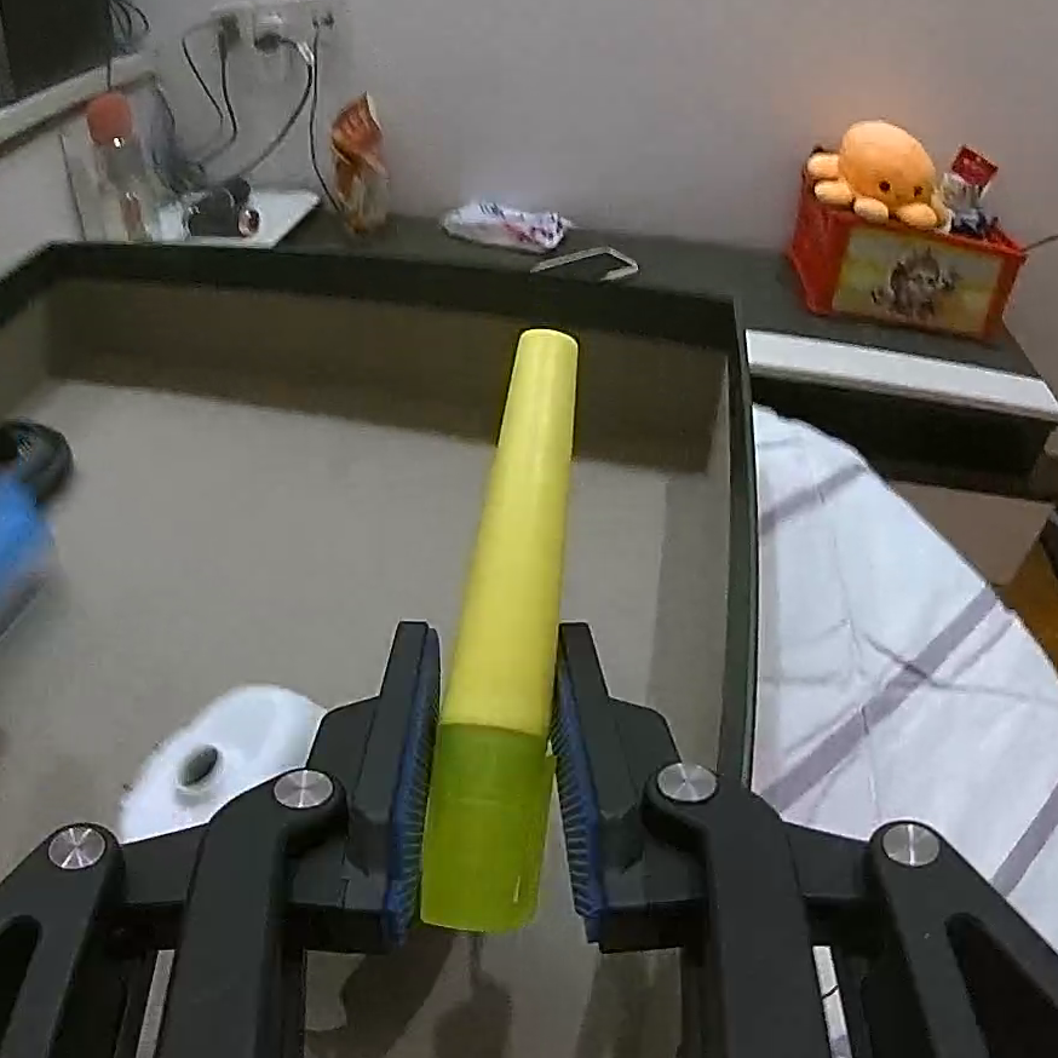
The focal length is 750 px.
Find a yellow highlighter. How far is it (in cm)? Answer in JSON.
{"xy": [490, 786], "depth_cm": 9.5}
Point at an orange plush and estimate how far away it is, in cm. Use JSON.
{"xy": [880, 174], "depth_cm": 82.7}
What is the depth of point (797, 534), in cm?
21.7
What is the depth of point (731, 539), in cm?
16.3
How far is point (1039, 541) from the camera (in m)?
1.126
